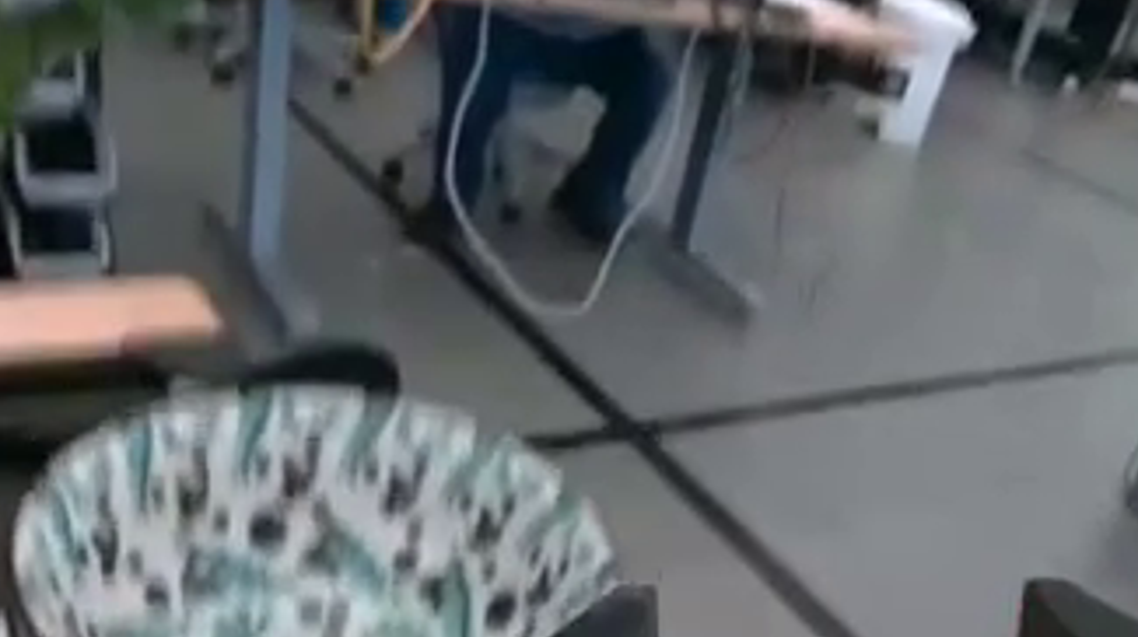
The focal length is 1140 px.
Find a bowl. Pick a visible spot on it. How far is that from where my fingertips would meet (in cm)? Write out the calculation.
Where the fingertips would meet: pixel (831, 629), depth ≈ 10.9 cm
Bowl: pixel (306, 551), depth ≈ 28.4 cm
Ahead = object depth − fingertip depth = 28.4 − 10.9 = 17.5 cm
Right of the fingertips ≈ -11.4 cm
Down from the fingertips ≈ 1.0 cm
Straight-line distance = √(ahead² + right² + down²) = √(17.5² + (-11.4)² + 1.0²) = 20.9 cm
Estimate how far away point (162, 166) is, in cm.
292.1
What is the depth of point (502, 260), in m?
2.96
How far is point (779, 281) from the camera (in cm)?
331.2
